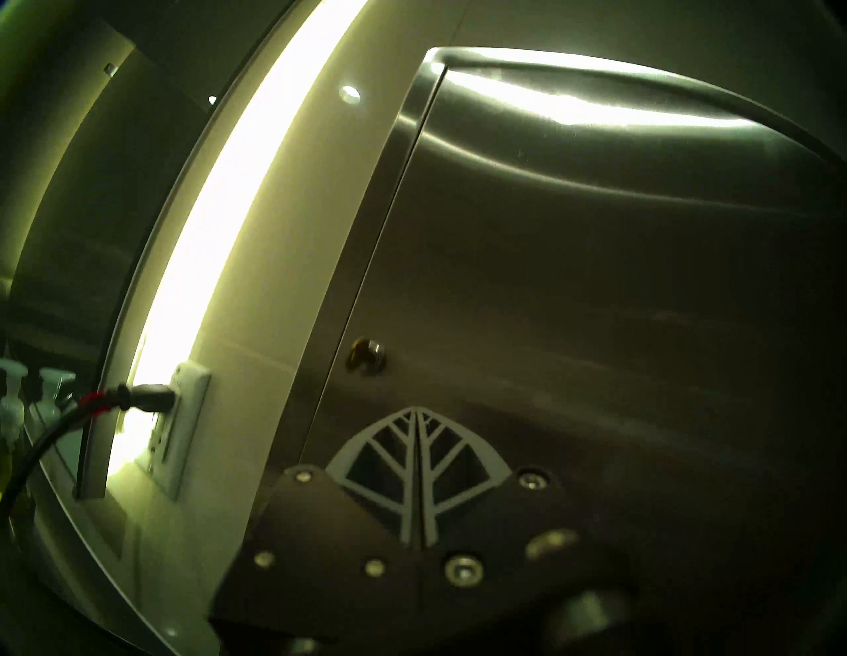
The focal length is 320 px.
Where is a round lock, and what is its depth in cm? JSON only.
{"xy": [376, 351], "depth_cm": 20.5}
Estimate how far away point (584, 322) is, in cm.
17.9
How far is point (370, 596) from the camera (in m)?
0.05
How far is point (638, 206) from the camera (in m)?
0.18
